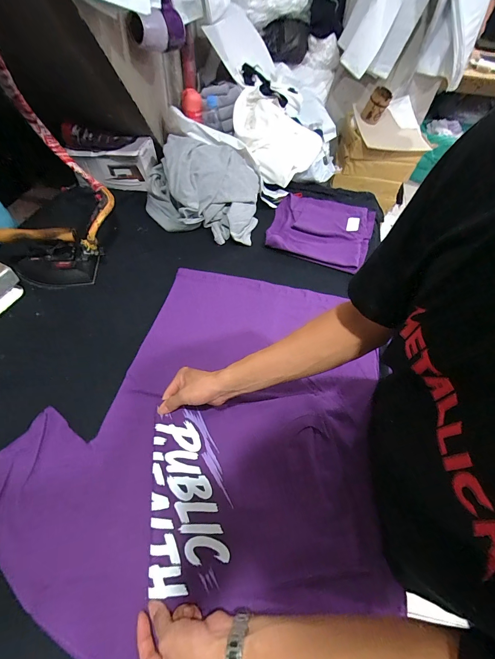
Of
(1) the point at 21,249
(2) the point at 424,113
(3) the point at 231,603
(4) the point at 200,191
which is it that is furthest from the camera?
(2) the point at 424,113

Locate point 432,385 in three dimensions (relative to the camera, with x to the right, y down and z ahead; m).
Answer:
(0.164, 0.049, 0.267)

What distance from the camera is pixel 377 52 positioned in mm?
1322

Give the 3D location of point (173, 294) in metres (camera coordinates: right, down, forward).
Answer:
(-0.181, -0.085, 0.740)

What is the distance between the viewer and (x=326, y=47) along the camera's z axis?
145.7 cm

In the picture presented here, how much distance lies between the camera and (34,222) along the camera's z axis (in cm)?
89.5

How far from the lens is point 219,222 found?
89.4cm

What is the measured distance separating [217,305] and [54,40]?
0.60 meters

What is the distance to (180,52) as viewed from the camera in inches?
38.69

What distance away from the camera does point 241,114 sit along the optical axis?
1.05 meters

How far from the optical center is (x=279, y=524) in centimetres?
48.2

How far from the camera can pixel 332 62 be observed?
4.846ft

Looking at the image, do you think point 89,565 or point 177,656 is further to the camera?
point 89,565

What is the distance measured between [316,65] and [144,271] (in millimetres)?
1429

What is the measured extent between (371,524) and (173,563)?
30.7cm

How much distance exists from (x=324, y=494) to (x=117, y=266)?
72.1 centimetres

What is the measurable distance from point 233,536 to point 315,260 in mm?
681

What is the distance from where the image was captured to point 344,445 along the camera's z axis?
555 millimetres

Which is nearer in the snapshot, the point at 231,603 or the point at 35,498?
the point at 231,603

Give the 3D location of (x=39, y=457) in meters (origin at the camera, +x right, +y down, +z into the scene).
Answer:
(-0.362, 0.223, 0.525)

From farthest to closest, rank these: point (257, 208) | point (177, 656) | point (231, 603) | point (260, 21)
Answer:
point (260, 21) > point (257, 208) > point (231, 603) > point (177, 656)

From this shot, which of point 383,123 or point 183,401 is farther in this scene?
point 383,123

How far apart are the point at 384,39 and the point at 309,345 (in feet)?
5.19
